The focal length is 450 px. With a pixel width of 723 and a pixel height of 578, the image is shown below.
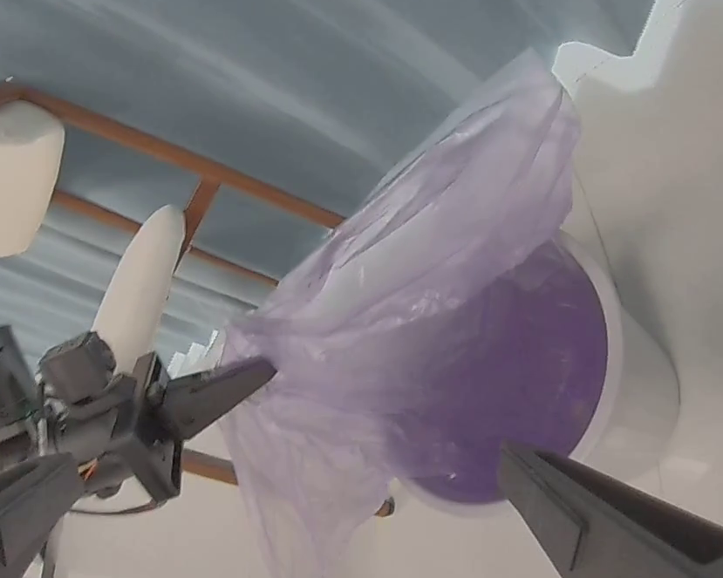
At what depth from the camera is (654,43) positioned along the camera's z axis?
0.507m

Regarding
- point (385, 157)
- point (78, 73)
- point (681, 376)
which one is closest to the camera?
point (681, 376)

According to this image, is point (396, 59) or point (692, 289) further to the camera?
point (396, 59)

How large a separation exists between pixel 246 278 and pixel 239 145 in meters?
0.372

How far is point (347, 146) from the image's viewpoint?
69.0 cm

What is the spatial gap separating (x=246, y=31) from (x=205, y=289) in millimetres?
680

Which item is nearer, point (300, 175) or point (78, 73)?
point (78, 73)

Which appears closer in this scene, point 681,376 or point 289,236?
point 681,376

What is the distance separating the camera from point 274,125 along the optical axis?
63.6 cm

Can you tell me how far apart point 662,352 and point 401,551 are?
37.4cm

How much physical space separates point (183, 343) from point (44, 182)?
0.855 metres

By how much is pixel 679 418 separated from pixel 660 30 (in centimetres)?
48.6

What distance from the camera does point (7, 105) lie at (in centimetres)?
39.9

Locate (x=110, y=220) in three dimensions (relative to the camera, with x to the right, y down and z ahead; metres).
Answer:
(-0.478, -0.126, 0.771)

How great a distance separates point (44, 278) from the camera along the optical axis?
1.031 meters

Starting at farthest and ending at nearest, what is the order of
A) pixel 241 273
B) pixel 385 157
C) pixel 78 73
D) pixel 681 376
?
pixel 241 273 → pixel 385 157 → pixel 78 73 → pixel 681 376

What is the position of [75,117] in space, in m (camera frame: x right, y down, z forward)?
(-0.375, -0.224, 0.493)

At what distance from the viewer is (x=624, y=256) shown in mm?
504

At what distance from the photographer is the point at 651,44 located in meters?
0.510

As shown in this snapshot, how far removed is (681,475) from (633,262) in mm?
238

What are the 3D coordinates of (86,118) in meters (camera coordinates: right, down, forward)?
(-0.359, -0.222, 0.498)

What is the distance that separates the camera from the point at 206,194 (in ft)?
2.020

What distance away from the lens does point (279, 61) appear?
22.01 inches
